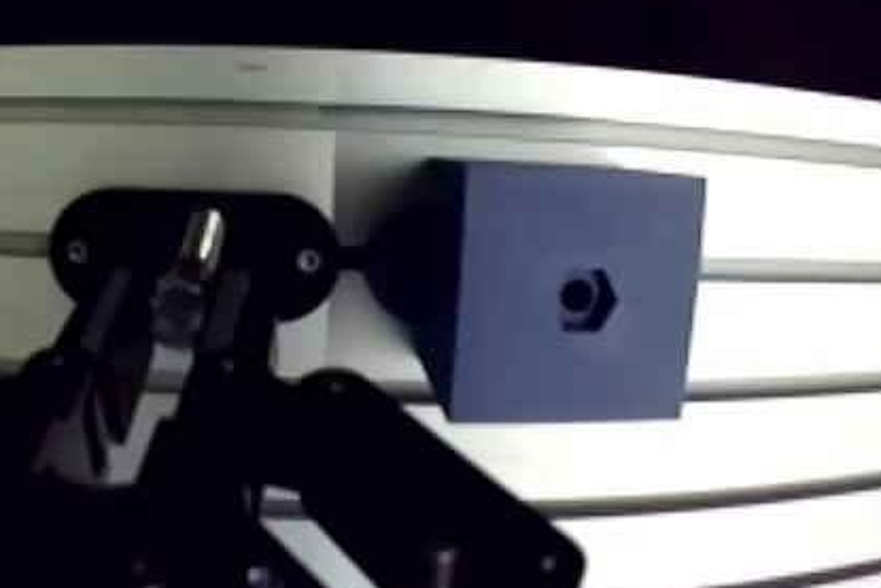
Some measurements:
**Question:** 0.14 m of clearance, enough for the blue block?
**Answer:** yes

**Question:** depth from camera for the blue block
Use m. Tell me briefly.
**Answer:** Somewhere near 0.222 m.

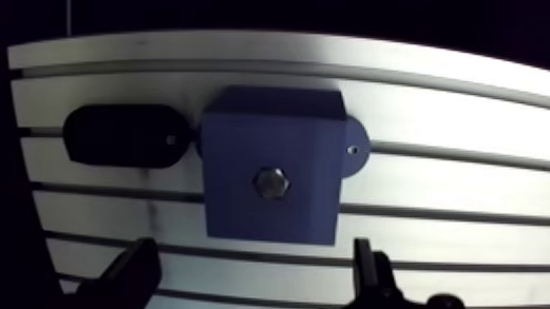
**Question:** 0.039 m of clearance, enough for the bolt located at (272, 185)?
**Answer:** yes

**Question:** depth from camera for the bolt located at (272, 185)
Use m. Tell me briefly.
**Answer:** Somewhere near 0.210 m.

